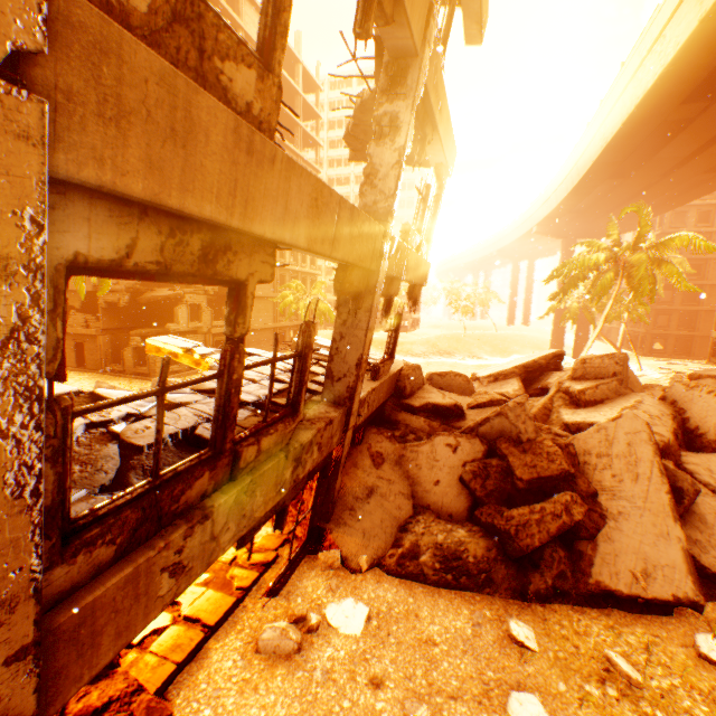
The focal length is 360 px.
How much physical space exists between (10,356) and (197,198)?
1.27m

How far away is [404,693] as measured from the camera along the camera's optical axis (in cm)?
430

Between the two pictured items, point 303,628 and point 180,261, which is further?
point 303,628

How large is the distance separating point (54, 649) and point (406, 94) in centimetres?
677

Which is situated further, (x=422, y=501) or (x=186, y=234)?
(x=422, y=501)

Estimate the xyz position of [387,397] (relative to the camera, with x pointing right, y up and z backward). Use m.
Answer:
(0.77, -1.04, -9.35)

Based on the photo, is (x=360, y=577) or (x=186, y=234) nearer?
(x=186, y=234)

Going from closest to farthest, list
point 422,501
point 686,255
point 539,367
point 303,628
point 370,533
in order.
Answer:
point 303,628 < point 370,533 < point 422,501 < point 539,367 < point 686,255

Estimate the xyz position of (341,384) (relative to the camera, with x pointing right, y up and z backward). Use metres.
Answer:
(-0.28, -0.45, -6.16)

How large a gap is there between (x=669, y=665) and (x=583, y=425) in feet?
17.8

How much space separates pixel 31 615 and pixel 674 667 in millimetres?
7147

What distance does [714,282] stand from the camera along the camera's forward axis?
142 feet

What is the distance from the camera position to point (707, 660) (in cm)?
483

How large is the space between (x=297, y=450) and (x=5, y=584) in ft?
10.1

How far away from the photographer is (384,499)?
7258 mm

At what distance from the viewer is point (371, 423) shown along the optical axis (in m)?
9.61

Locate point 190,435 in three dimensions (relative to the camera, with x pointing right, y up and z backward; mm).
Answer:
(-2124, -988, -4547)

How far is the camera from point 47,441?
1.81 m

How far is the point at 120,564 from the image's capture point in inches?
94.9

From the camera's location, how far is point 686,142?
22.2 meters

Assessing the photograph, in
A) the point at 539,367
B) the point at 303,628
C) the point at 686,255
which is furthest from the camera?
the point at 686,255

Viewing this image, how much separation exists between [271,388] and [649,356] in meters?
57.5

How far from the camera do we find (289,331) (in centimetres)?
4112
